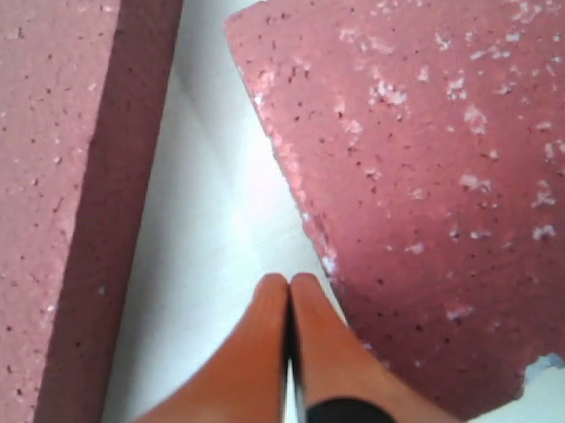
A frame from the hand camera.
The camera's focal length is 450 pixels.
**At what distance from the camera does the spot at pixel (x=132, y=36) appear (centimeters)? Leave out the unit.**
13.1

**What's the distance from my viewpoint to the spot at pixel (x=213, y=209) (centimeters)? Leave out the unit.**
15.9

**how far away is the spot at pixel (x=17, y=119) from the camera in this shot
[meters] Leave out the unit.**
0.118

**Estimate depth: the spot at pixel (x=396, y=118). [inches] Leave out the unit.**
4.3

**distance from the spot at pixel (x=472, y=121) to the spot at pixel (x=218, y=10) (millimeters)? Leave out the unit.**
110

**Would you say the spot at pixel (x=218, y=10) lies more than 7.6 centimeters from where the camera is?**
Yes

